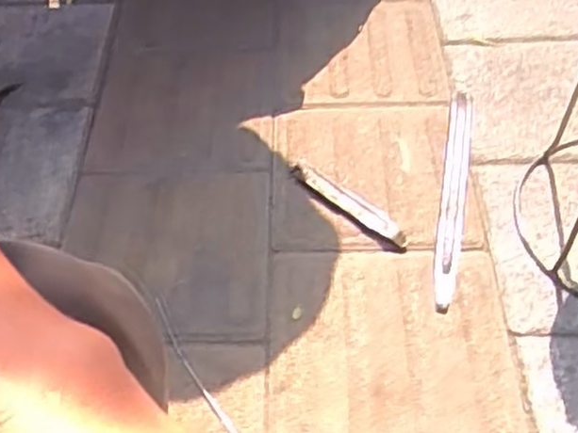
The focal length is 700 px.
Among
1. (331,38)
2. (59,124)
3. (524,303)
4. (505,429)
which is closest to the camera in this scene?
(505,429)

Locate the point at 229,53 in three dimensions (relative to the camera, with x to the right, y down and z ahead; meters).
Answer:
(-0.089, -0.245, 1.041)

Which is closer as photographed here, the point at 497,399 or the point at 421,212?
the point at 497,399

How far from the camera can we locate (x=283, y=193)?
0.852m

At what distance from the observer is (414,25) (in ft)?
3.478

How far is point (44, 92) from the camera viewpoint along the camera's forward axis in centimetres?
98.2

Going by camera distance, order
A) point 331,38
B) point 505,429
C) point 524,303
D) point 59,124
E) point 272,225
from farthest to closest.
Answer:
point 331,38, point 59,124, point 272,225, point 524,303, point 505,429

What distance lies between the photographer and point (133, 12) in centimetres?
109.1

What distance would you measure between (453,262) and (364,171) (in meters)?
0.170

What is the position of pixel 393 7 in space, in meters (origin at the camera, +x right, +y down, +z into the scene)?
(0.164, -0.329, 1.096)

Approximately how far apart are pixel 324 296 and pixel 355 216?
113 mm

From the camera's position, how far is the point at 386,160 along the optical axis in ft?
2.900

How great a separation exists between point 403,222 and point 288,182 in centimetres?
15.0

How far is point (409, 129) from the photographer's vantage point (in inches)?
35.98

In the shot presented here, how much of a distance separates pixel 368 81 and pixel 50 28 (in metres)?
0.512

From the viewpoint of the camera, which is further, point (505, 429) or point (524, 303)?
point (524, 303)

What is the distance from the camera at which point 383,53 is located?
1.016 metres

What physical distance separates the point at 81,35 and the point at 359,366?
0.697 meters

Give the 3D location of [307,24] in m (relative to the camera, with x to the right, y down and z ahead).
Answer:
(0.029, -0.294, 1.063)

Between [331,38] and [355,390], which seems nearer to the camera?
[355,390]

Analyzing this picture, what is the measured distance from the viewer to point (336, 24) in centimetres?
106.1

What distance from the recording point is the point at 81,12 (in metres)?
1.116

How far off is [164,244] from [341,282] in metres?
0.214
